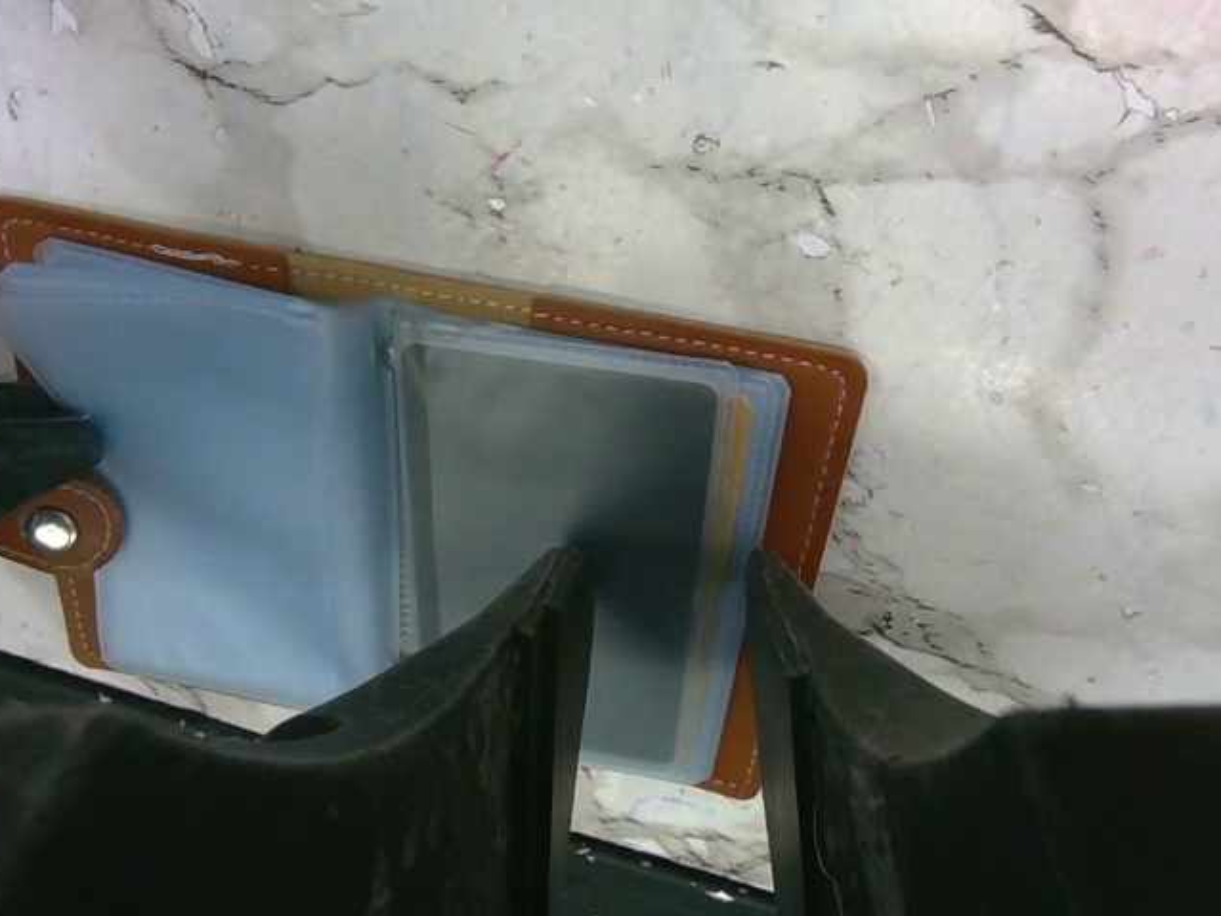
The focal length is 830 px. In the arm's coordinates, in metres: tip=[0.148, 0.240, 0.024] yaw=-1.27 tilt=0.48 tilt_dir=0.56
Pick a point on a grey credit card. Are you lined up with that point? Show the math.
Grey credit card: at (556, 450)
Spot straight below the gripper: (669, 558)
Offset right in the image ≈ -0.018 m
Offset up in the image ≈ 0.021 m
Image right, in the arm's axes = (cos(yaw), sin(yaw)) = (cos(-1.27), sin(-1.27)) = (0.296, -0.955)
Image up, in the arm's axes = (-sin(yaw), cos(yaw)) = (0.955, 0.296)
Move = offset right * image right + offset up * image up = -0.018 * (0.296, -0.955) + 0.021 * (0.955, 0.296) = (0.015, 0.023) m
Target = tip + move = (0.148, 0.240) + (0.015, 0.023) = (0.163, 0.263) m
Distance to move = sqrt(0.015^2 + 0.023^2) = 0.027 m
Lined up (within 0.02 m)? 0.027 >= 0.02, so no
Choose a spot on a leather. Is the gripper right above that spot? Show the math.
Leather: at (822, 368)
Spot straight below the gripper: (669, 558)
Offset right in the image ≈ 0.026 m
Offset up in the image ≈ 0.035 m
Image right, in the arm's axes = (cos(yaw), sin(yaw)) = (cos(-1.27), sin(-1.27)) = (0.296, -0.955)
Image up, in the arm's axes = (-sin(yaw), cos(yaw)) = (0.955, 0.296)
Move = offset right * image right + offset up * image up = 0.026 * (0.296, -0.955) + 0.035 * (0.955, 0.296) = (0.041, -0.014) m
Target = tip + move = (0.148, 0.240) + (0.041, -0.014) = (0.189, 0.226) m
Distance to move = sqrt(0.041^2 + (-0.014)^2) = 0.043 m
Lined up (within 0.02 m)? 0.043 >= 0.02, so no
